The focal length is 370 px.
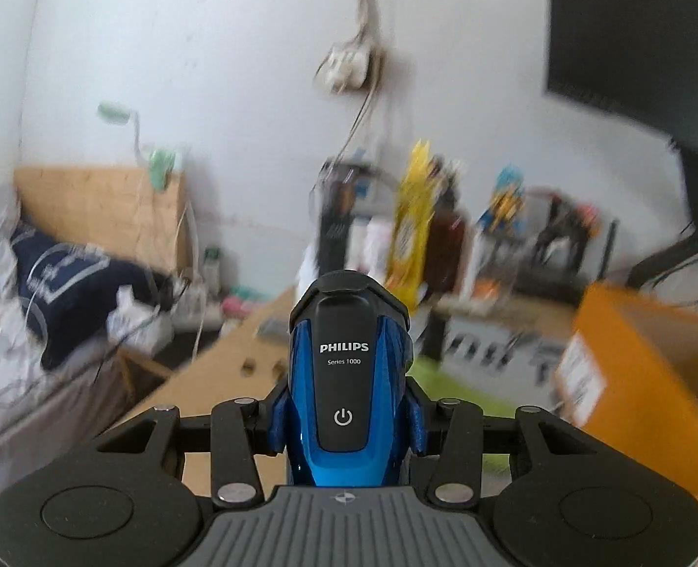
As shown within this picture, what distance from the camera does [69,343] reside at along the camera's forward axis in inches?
28.93

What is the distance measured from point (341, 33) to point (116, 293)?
864 millimetres

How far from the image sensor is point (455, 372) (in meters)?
0.370

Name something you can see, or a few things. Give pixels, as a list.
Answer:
- bed (18, 317)

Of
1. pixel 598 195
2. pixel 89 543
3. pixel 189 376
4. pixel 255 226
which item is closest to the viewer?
pixel 89 543

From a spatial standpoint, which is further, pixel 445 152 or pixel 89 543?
pixel 445 152

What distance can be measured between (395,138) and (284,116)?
0.924 ft

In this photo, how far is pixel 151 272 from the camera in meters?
0.954

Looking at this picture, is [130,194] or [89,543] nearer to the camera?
[89,543]

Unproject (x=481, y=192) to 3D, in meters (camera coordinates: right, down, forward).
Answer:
(0.287, -0.200, 0.745)

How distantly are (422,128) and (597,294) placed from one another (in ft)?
1.862

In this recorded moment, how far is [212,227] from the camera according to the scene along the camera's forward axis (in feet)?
3.308

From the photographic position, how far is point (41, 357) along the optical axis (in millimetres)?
684

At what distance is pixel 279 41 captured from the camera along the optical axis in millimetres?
762

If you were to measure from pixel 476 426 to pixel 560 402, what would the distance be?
317 millimetres

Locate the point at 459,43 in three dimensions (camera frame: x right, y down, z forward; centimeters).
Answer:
(23.7, -52.0, 64.5)

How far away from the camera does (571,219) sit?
25.99 inches

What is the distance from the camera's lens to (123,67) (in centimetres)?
92.5
